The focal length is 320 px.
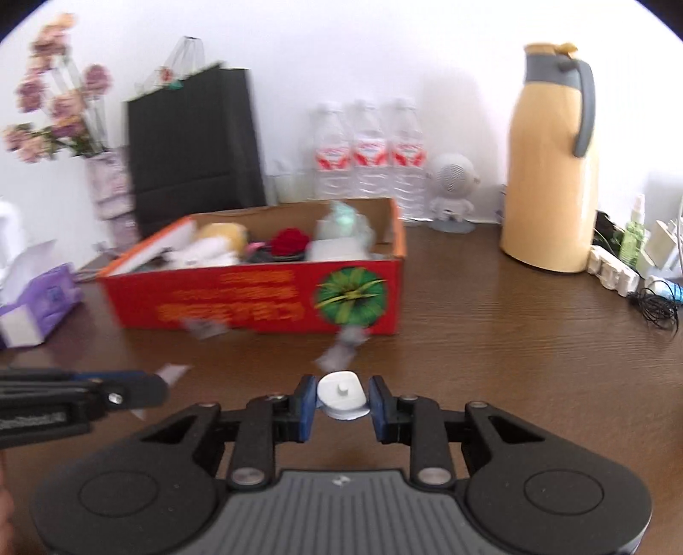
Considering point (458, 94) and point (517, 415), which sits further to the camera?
point (458, 94)

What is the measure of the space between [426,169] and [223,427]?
0.501 meters

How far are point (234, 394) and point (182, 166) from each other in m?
0.434

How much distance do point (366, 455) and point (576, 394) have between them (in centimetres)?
16.2

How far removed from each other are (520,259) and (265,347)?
0.337m

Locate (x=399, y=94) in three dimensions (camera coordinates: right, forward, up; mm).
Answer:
(98, 450, 365)

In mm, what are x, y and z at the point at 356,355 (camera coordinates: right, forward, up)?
(11, 249, -38)

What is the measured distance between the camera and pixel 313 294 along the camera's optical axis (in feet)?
0.830

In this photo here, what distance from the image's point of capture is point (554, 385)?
0.640ft

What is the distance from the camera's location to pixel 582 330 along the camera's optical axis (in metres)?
0.244

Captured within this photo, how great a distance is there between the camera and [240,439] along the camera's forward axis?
6.9cm

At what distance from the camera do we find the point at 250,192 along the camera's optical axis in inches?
19.87

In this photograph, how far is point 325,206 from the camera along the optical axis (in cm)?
42.9

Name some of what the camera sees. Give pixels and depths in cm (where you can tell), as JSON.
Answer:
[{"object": "black bag", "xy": [192, 145], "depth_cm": 43.7}, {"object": "power strip", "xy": [615, 269]}, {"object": "small white speaker", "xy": [453, 197], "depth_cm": 47.9}, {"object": "white round cap", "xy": [342, 394], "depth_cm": 13.2}, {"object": "purple tissue pack", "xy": [39, 303]}, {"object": "yellow thermos", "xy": [551, 171], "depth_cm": 29.5}]

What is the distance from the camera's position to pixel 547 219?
1.067 feet

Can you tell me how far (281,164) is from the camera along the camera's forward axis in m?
0.546

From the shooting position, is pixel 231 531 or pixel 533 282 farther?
pixel 533 282

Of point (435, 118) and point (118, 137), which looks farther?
point (118, 137)
